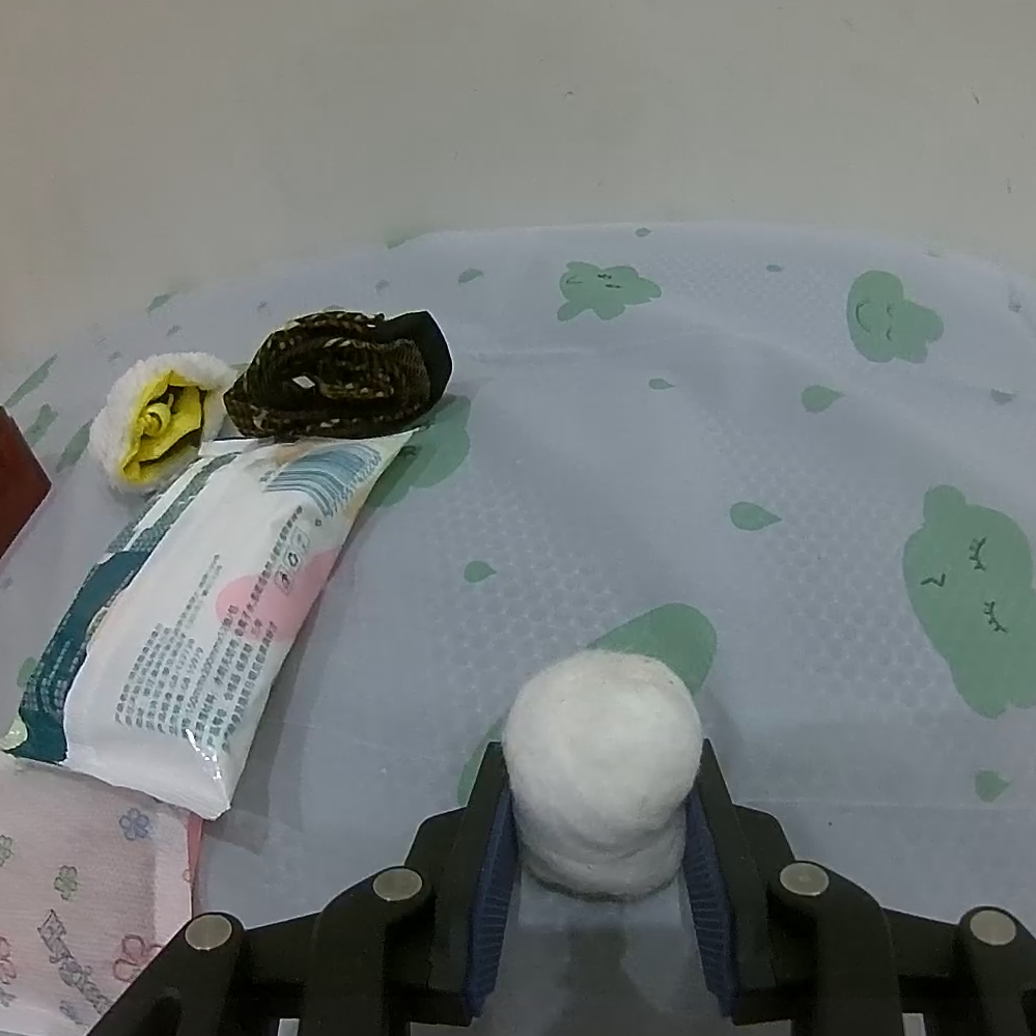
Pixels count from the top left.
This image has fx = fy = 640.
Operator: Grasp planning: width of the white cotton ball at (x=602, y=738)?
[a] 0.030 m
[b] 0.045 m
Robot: a
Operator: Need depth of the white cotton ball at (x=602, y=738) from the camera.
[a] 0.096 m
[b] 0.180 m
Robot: a
